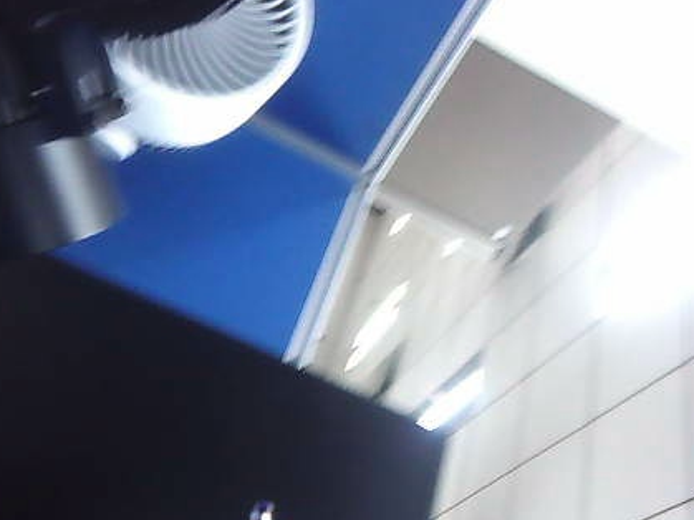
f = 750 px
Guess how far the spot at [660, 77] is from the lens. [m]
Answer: 2.64 metres.
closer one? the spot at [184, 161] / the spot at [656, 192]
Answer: The spot at [184, 161].
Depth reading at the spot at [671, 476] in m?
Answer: 2.44 metres.
